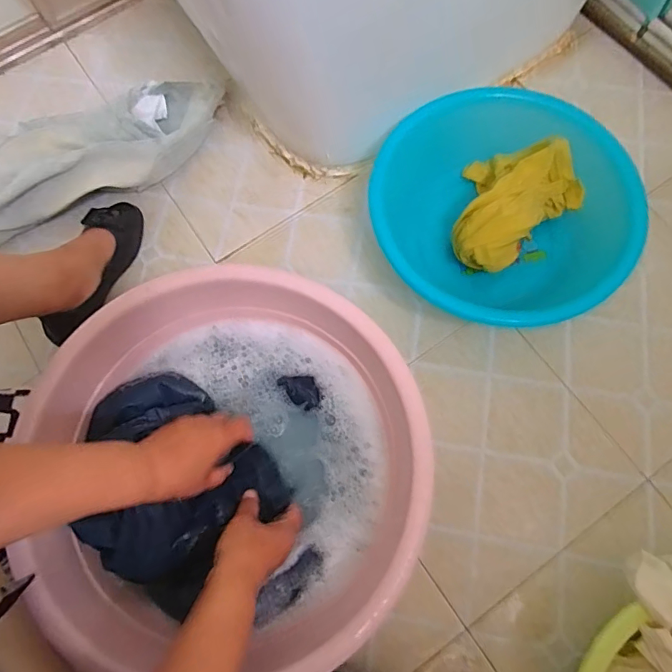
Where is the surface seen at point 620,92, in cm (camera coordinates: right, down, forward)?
(49.0, -41.9, 81.6)

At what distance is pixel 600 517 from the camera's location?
0.608 m

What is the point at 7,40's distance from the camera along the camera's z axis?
87.1 cm

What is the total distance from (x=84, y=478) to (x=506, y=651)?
51.5 cm

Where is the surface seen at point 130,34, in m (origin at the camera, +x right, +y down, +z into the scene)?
(-0.399, -0.585, 0.918)

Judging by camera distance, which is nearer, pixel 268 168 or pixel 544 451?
pixel 544 451

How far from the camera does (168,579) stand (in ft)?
1.654

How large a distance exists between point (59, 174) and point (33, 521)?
0.533 m

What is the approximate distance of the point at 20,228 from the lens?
74.6cm

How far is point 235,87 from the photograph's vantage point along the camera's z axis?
87.0 centimetres

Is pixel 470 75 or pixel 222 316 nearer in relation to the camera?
pixel 222 316

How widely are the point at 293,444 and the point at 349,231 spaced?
36.2 centimetres

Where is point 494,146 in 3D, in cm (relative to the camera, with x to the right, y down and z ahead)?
(24.6, -29.4, 73.4)

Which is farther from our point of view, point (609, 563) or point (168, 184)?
point (168, 184)

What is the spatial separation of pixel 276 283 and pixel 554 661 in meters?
0.554

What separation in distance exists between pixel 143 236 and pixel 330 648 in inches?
24.53

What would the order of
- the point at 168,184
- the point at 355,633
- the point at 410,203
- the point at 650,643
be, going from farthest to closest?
1. the point at 168,184
2. the point at 410,203
3. the point at 650,643
4. the point at 355,633

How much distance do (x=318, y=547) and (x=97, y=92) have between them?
33.15 inches

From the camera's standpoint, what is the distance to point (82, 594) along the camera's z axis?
48.6cm

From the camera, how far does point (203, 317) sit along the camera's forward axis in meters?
0.588

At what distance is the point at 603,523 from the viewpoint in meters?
0.609

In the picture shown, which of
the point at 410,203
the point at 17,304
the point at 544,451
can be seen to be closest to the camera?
the point at 17,304

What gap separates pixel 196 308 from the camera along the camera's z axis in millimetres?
569
